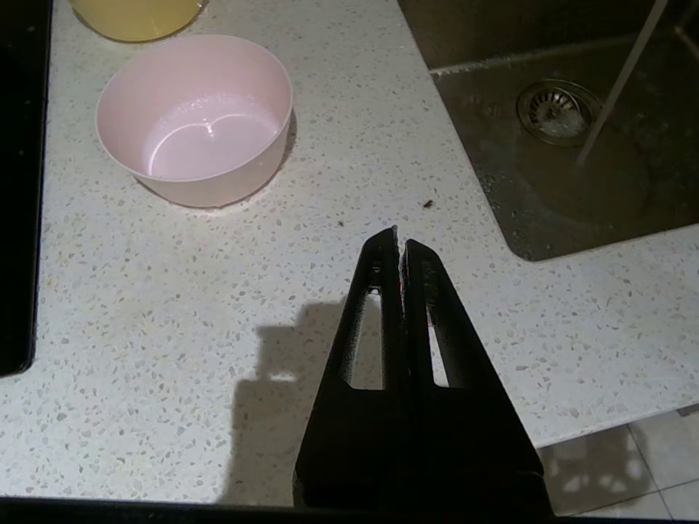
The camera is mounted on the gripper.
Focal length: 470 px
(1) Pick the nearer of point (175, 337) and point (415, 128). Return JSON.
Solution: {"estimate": "point (175, 337)"}
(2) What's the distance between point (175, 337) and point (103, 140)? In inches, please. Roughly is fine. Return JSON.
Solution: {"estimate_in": 5}
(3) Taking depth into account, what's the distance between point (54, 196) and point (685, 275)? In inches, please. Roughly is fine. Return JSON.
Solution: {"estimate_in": 16}
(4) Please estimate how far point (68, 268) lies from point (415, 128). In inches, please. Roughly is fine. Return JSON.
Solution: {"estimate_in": 10}
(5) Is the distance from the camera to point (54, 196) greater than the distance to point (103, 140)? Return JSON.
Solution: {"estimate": true}
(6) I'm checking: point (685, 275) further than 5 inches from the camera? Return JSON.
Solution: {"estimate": true}
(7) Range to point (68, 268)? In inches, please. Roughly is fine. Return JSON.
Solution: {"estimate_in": 12}
